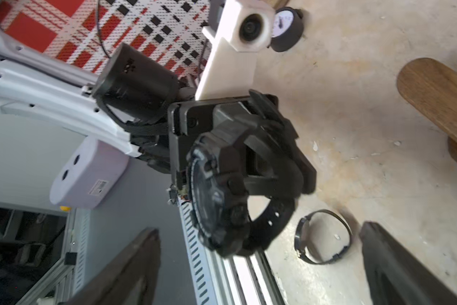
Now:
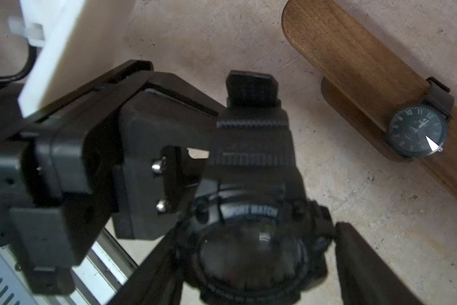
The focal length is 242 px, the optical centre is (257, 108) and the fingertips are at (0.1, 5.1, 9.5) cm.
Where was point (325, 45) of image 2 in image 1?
[434, 98]
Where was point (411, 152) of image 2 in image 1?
out of view
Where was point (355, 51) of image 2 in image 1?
out of view
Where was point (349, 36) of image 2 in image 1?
out of view
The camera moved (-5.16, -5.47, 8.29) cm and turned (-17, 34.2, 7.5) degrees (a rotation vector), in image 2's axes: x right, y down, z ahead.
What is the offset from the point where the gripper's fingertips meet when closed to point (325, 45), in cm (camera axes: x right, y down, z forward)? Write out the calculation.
Match in image 1: (434, 98)
Lens distortion: small
Corrected for the turn = (434, 98) rotated by (17, -34.2, -7.5) degrees = (263, 19)
Parallax in x = 263 - 325 = -62 px
Pixels from centre = 263 - 257 = 6 px
Depth = (focal length · move right - pixels from centre · move ahead) / parallax = (242 · (-5.16) - 6 · 8.29) / (-62) = (-1248.72 - 49.74) / (-62) = -1298.46 / (-62) = 20.9 cm
Right of the camera ≈ 5.9 cm
Down from the camera ≈ -5.1 cm
Offset = (right, down, depth) - fingertips = (5.9, -5.1, 20.9) - (0.1, 5.1, 9.5) = (5.8, -10.2, 11.4) cm
Between the fingers? no
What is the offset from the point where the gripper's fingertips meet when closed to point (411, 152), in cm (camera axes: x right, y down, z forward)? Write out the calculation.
Match in image 1: out of view, so can't triangulate
Depth by eye ≈ 19.4 cm
Right of the camera ≈ 12.3 cm
Down from the camera ≈ 3.3 cm
Offset = (right, down, depth) - fingertips = (12.3, 3.3, 19.4) - (0.1, 5.1, 9.5) = (12.2, -1.8, 9.9) cm
Between the fingers? no
